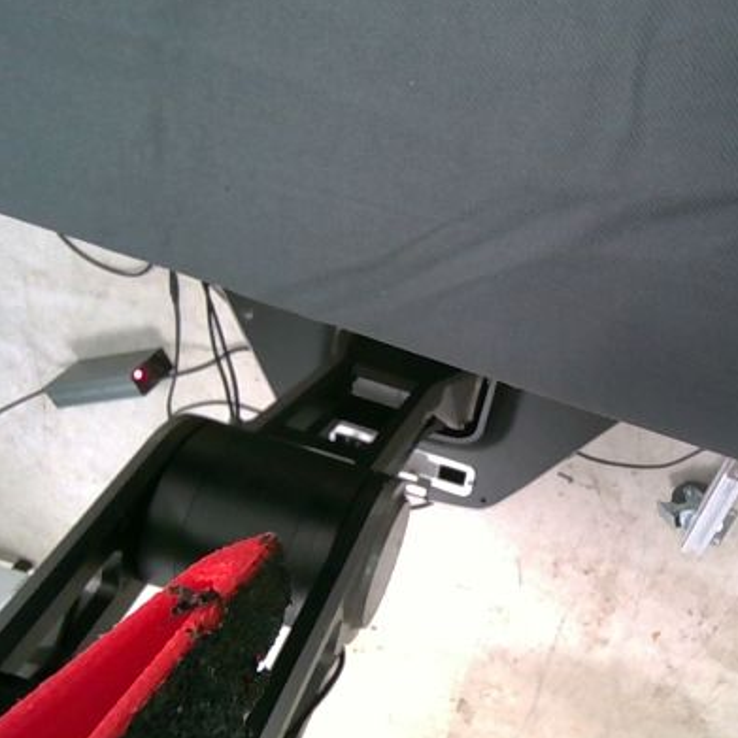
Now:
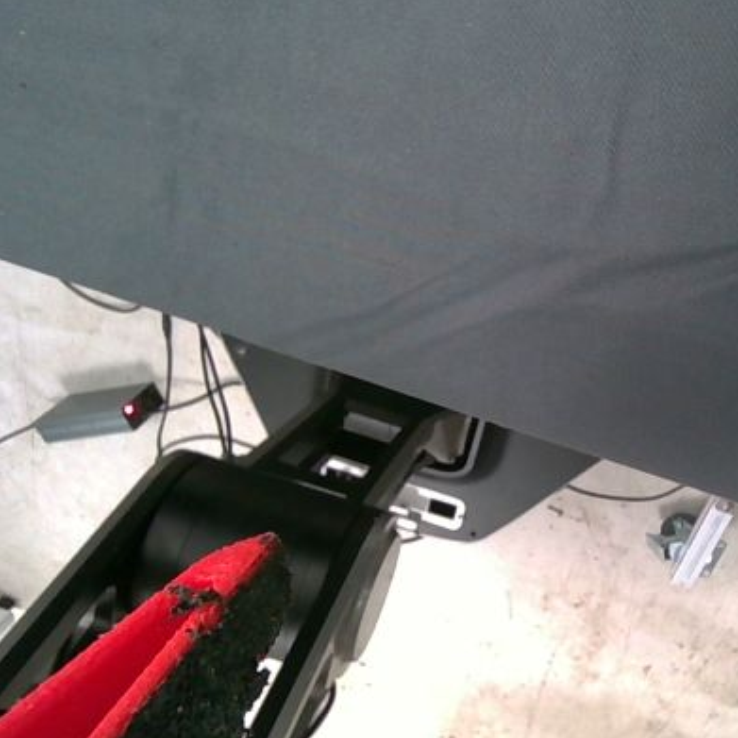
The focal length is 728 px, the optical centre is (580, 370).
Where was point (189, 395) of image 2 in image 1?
[198, 361]
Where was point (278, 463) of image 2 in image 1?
[285, 428]
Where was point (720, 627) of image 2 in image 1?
[729, 595]
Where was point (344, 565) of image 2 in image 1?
[352, 532]
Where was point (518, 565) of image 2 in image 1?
[527, 532]
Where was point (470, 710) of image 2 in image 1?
[480, 674]
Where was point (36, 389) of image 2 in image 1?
[46, 355]
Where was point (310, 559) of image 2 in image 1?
[317, 527]
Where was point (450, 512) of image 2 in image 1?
[459, 478]
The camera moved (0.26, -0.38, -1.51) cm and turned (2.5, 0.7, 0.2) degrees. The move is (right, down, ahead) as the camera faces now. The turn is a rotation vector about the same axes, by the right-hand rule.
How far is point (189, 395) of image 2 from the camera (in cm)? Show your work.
In image 1: (198, 361)
Lens distortion: small
Without the rotation = (198, 361) rotated by (-2.5, -0.7, -0.2) degrees = (186, 394)
Disparity in x = 186 - 189 = -3 px, too small to triangulate
Estimated depth ~ 132.9 cm
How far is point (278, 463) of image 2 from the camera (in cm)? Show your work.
In image 1: (285, 428)
Lens distortion: small
Without the rotation = (285, 428) rotated by (-2.5, -0.7, -0.2) degrees = (274, 462)
Disparity in x = 274 - 278 = -4 px, too small to triangulate
Estimated depth ~ 61.6 cm
